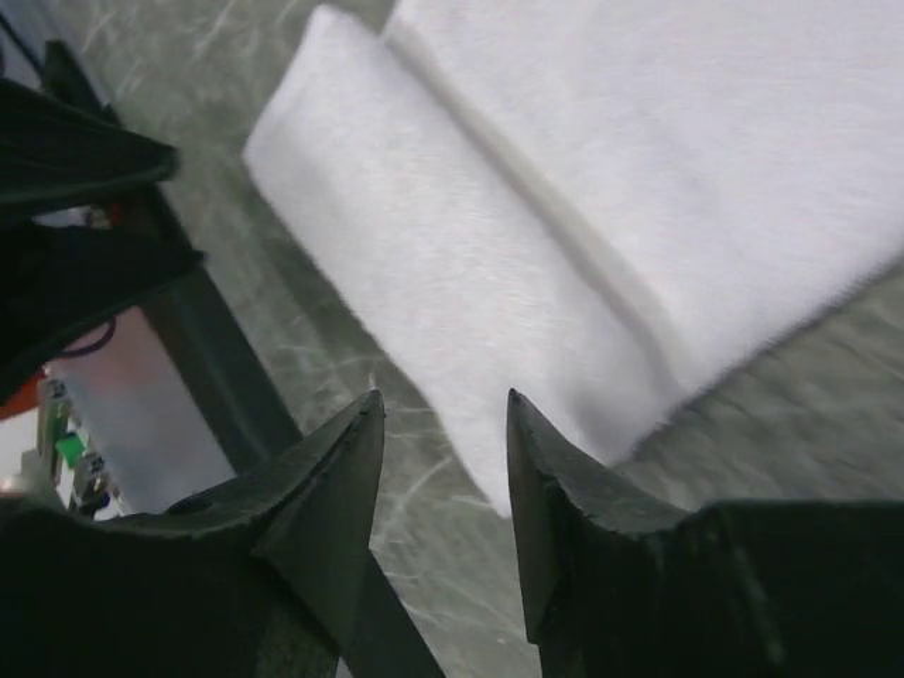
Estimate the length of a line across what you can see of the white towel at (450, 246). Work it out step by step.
Actual size ≈ 7.7 cm
Edge pixels: (357, 315), (518, 196)
Apparent size = √((518 - 357)² + (315 - 196)²) = 200 px
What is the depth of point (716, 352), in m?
0.174
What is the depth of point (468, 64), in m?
0.203
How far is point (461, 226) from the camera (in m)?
0.187
